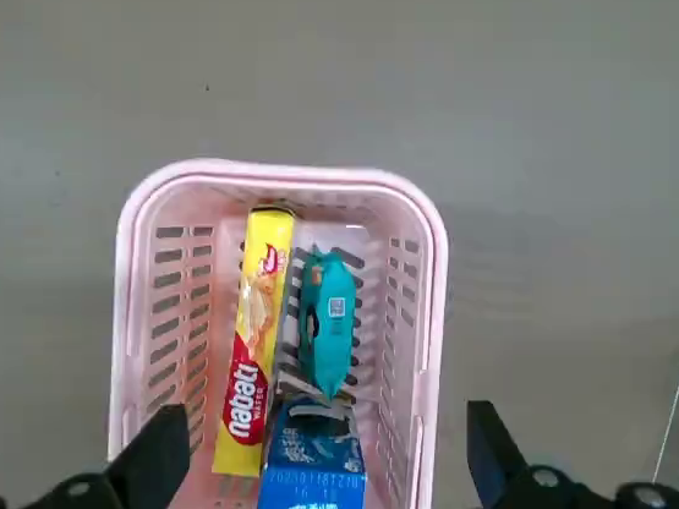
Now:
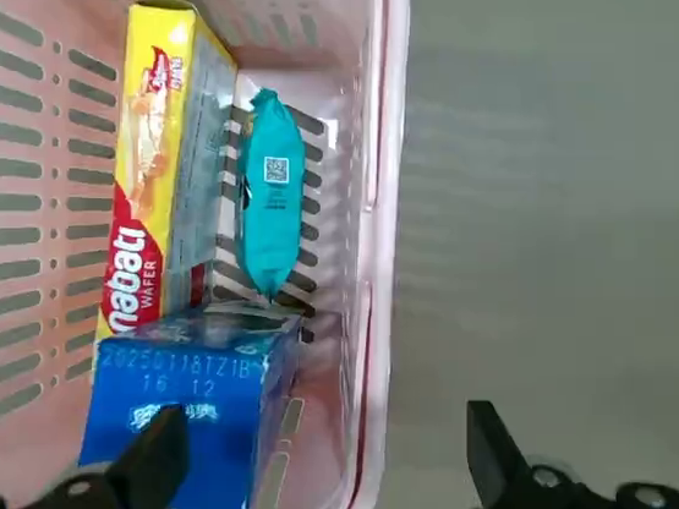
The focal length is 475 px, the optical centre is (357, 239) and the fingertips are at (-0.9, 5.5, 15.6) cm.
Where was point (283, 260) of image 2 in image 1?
[340, 371]
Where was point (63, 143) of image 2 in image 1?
[188, 295]
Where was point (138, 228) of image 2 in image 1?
[253, 365]
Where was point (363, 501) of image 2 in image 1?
out of view
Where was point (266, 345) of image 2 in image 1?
[358, 459]
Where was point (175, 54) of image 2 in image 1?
[280, 247]
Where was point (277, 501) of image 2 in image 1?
out of view
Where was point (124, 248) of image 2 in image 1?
[242, 379]
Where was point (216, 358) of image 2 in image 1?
[337, 476]
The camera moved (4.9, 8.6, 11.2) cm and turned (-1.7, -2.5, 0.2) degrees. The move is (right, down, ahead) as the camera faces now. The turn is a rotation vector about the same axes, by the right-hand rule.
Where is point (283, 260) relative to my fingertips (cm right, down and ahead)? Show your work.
Same point in image 1: (340, 371)
Lens distortion: small
With the camera's turn undone = (340, 371) rotated by (1.7, 2.5, -0.2) degrees = (361, 356)
Disparity in y = 356 - 260 = 96 px
Pixels from centre = 356 - 239 = 117 px
Depth = (focal length · move down - pixels from centre · move ahead) / disparity = (475 · 8.6 - 117 · 11.2) / 96 = (4085 - 1310.4) / 96 = 2774.6 / 96 = 28.9 cm
Right of the camera = (x - centre x) · depth / focal length = (283 - 357) · 28.9 / 475 = -4.5 cm
Down from the camera = (y - centre y) · depth / focal length = (260 - 239) · 28.9 / 475 = 1.3 cm
Offset = (right, down, depth) - fingertips = (-4.5, 1.3, 28.9) - (-0.9, 5.5, 15.6) = (-3.6, -4.2, 13.3) cm
If I closed now, would that point be between the fingertips? no
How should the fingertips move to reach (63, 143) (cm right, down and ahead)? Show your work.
Same point in image 1: (188, 295)
Lens distortion: small
With the camera's turn undone = (188, 295) rotated by (1.7, 2.5, -0.2) degrees = (212, 281)
Disparity in x = 212 - 63 = 149 px
Pixels from centre = 212 - 357 = -145 px
Depth = (focal length · move right - pixels from centre · move ahead) / disparity = (475 · 4.9 - (-145) · 11.2) / 149 = (2327.5 - (-1624)) / 149 = 3951.5 / 149 = 26.5 cm
Right of the camera ≈ -16.6 cm
Down from the camera ≈ -5.4 cm
Offset = (right, down, depth) - fingertips = (-16.6, -5.4, 26.5) - (-0.9, 5.5, 15.6) = (-15.7, -10.9, 10.9) cm
If I closed now, would that point be between the fingertips? no
